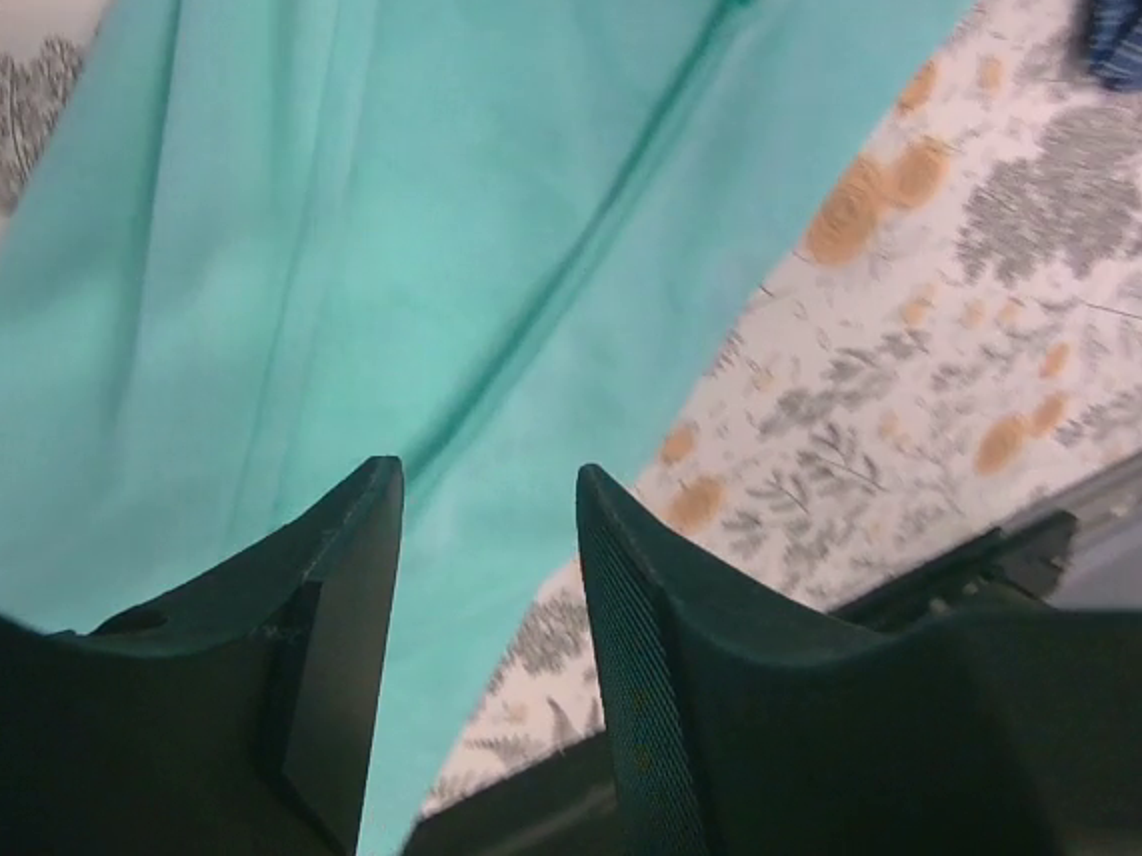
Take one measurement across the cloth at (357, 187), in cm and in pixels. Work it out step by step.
Actual span ≈ 23.8 cm
Edges: (106, 17), (677, 404)
Span in pixels = √((677 − 106)² + (404 − 17)²) = 690 px
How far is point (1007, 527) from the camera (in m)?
0.493
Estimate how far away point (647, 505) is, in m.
0.343
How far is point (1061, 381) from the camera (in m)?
0.451
